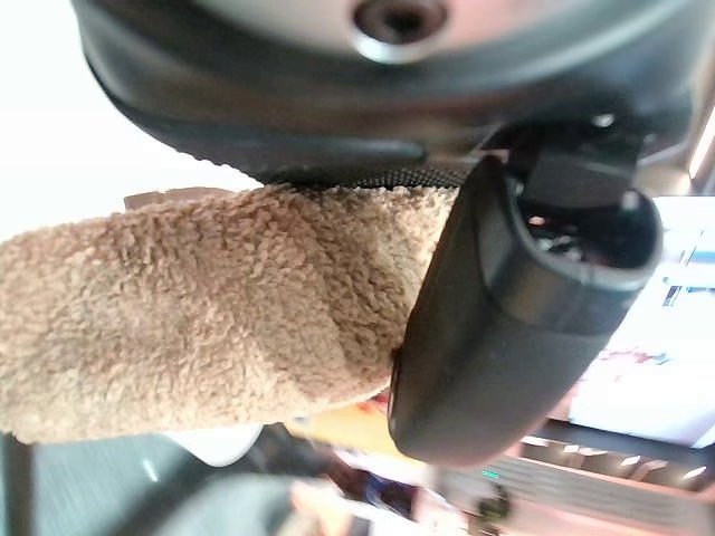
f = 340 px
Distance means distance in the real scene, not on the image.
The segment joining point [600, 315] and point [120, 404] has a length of 0.119 m.
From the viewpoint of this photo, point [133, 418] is 0.093 m away.
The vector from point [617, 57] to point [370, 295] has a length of 0.061 m.
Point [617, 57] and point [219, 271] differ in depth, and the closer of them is point [617, 57].
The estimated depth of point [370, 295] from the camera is 0.082 m.
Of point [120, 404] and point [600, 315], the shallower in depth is point [600, 315].
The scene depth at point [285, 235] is 0.078 m.
